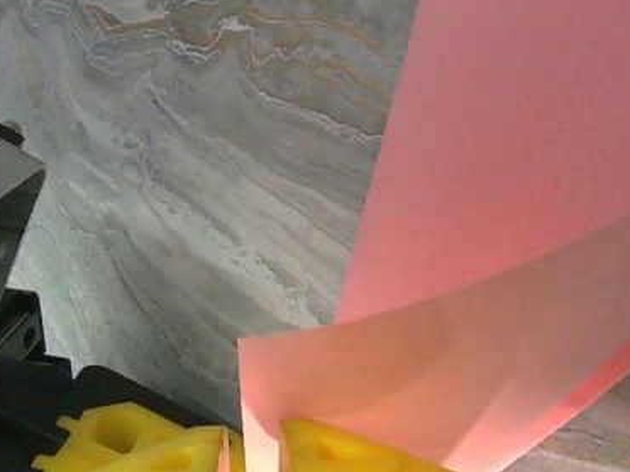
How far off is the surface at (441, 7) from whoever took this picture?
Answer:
The estimated depth of the surface at (441, 7) from the camera is 11.6 centimetres.
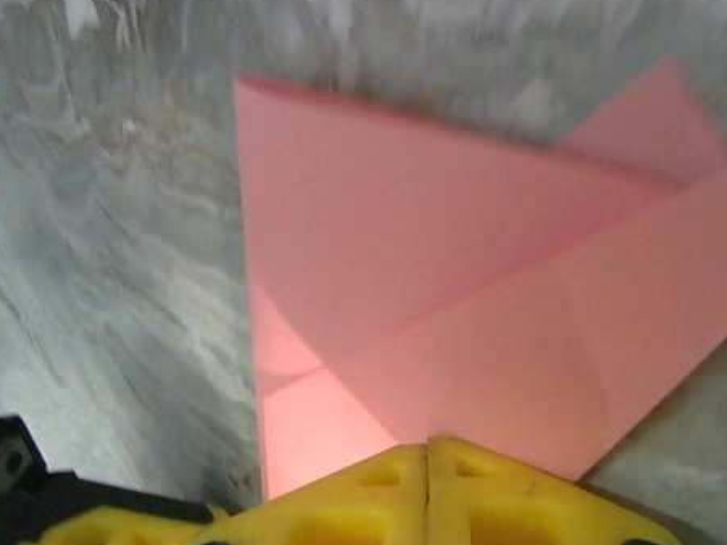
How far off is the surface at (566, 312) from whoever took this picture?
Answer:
The estimated depth of the surface at (566, 312) from the camera is 7.3 centimetres.
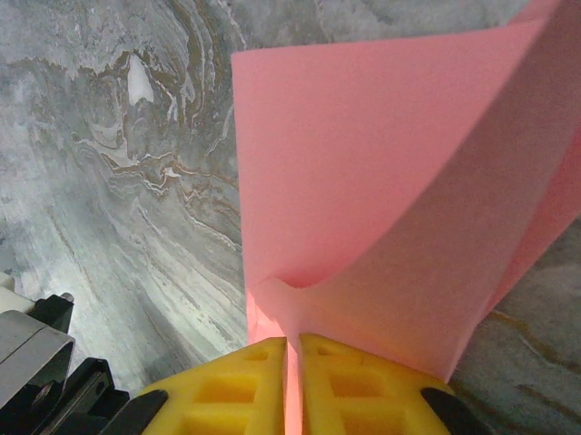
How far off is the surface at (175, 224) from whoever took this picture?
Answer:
The estimated depth of the surface at (175, 224) from the camera is 13.5 centimetres.
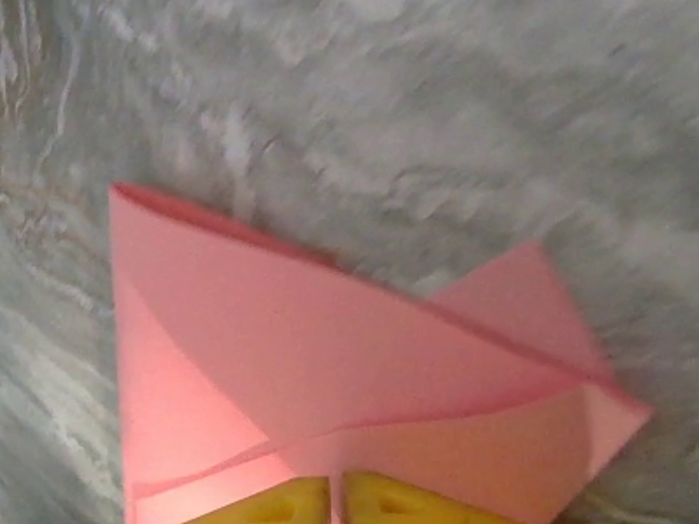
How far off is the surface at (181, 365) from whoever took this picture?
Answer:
The estimated depth of the surface at (181, 365) from the camera is 11.1 centimetres.
